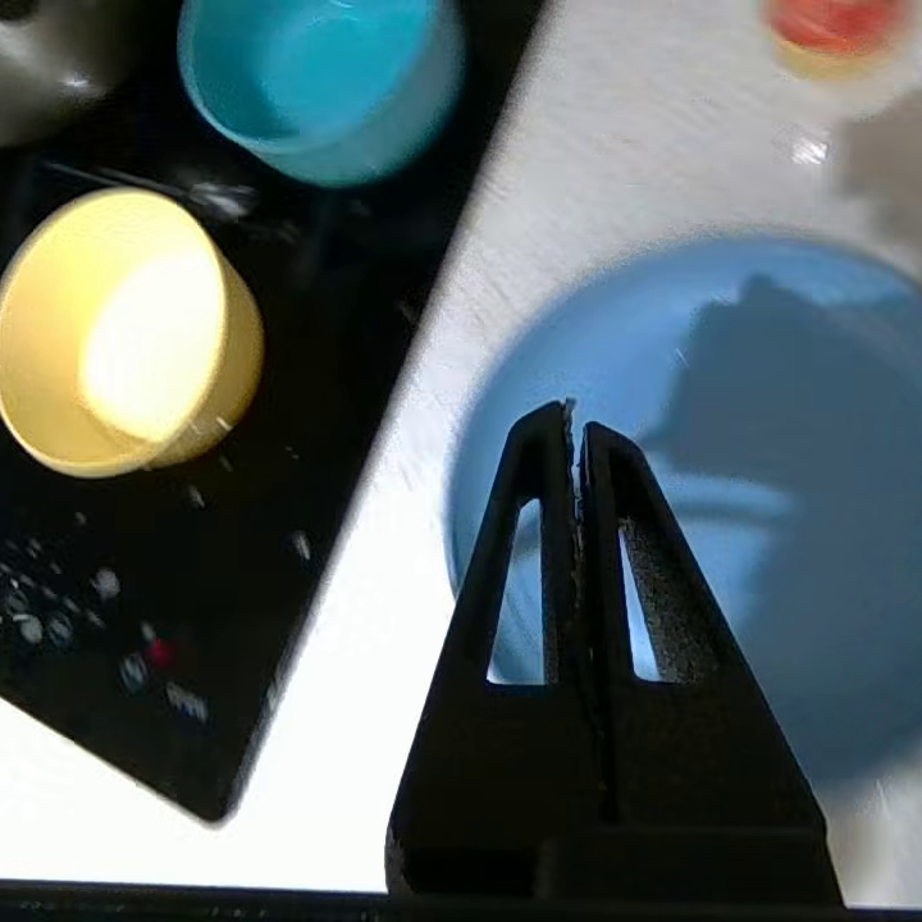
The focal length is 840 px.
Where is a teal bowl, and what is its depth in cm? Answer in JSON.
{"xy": [325, 77], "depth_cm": 37.4}
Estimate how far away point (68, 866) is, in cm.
37.4
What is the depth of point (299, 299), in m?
0.366
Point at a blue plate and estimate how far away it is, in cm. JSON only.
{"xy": [818, 512], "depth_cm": 29.8}
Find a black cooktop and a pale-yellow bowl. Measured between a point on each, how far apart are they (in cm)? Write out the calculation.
Black cooktop: pixel (88, 603), depth: about 38.0 cm
Pale-yellow bowl: pixel (119, 333), depth: about 38.6 cm
Difference in the image plane: about 12.5 cm
Depth difference = 38.6 - 38.0 = 0.6 cm
Straight-line distance = sqrt(difference in the image plane^2 + depth difference^2) = sqrt(12.5^2 + 0.6^2) = 12.5 cm
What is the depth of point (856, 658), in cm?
28.7
